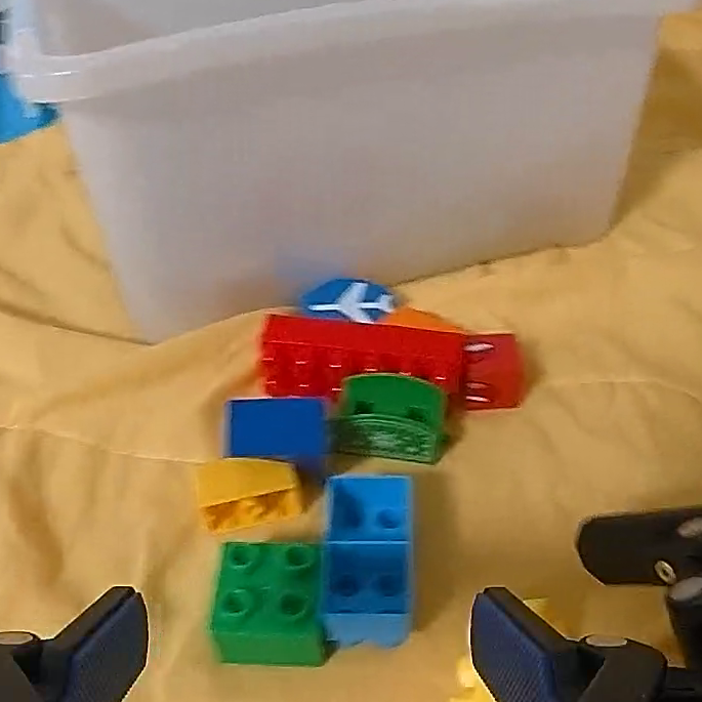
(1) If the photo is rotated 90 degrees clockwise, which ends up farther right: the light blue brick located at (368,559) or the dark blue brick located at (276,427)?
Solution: the dark blue brick
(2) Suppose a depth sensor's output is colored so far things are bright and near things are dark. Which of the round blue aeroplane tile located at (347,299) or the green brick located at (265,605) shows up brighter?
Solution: the round blue aeroplane tile
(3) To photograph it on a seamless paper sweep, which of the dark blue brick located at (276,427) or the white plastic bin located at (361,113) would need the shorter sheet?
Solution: the dark blue brick
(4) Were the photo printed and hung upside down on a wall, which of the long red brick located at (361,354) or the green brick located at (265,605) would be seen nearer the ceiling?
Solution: the green brick
